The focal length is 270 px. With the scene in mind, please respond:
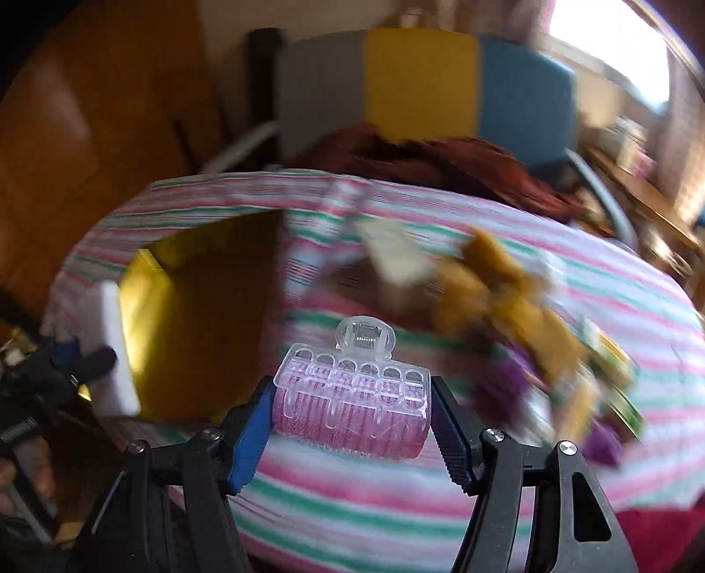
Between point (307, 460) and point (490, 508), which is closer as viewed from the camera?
point (490, 508)

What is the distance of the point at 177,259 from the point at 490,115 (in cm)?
97.4

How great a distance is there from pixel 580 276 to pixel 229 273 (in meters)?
0.53

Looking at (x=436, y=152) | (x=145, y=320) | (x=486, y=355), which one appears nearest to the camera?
(x=486, y=355)

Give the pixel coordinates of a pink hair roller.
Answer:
(352, 403)

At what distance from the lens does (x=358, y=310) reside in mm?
297

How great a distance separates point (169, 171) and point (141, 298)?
985 mm

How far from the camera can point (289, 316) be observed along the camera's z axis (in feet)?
0.98

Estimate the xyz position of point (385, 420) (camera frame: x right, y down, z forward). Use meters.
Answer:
(0.013, 0.043, 0.097)

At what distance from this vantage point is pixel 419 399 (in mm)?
103

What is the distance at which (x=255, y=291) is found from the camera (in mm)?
328

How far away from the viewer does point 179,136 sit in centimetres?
89.8

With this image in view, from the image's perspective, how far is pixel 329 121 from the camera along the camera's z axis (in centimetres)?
83.6

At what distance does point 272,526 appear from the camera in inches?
6.77

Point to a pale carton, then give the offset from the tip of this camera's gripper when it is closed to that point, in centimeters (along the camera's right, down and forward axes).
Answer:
(396, 260), offset (4.5, -8.5, 13.7)

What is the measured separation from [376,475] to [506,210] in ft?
1.46

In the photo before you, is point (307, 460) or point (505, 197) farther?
point (505, 197)

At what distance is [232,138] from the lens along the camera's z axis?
4.069 ft

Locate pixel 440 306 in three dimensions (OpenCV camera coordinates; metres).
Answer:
(0.082, -0.003, 0.241)
